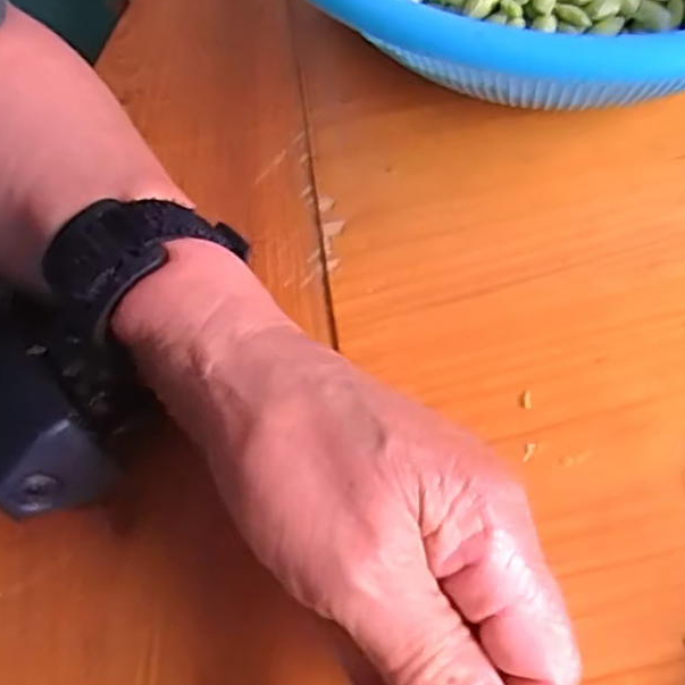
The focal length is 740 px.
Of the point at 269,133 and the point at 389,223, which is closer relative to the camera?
the point at 389,223

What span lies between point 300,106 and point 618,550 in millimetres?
218

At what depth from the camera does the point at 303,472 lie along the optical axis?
7.20 inches

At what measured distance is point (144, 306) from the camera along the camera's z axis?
218mm

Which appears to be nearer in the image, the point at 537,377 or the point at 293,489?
the point at 293,489

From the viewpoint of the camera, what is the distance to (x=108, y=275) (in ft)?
0.730

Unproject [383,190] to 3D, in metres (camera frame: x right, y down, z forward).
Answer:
(0.018, -0.063, 0.299)

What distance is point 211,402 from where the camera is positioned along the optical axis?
202 mm

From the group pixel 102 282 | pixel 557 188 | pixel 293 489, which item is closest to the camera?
pixel 293 489

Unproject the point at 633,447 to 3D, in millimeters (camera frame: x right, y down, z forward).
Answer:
(101, 36, 250)

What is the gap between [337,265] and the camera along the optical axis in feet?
0.953

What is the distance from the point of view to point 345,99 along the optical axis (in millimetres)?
315

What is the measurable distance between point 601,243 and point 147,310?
16.7 centimetres

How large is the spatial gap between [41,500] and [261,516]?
3.36 inches

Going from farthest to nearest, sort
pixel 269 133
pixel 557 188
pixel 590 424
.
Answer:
1. pixel 269 133
2. pixel 557 188
3. pixel 590 424

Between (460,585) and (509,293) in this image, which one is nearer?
(460,585)

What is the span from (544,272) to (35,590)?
7.95 inches

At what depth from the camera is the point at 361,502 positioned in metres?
0.179

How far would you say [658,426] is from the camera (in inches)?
9.84

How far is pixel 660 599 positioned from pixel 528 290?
0.112 metres

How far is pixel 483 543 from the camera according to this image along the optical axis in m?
0.183

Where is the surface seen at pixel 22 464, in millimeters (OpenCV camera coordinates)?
(-87, 32, 233)

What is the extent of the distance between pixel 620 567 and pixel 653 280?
10.4 centimetres
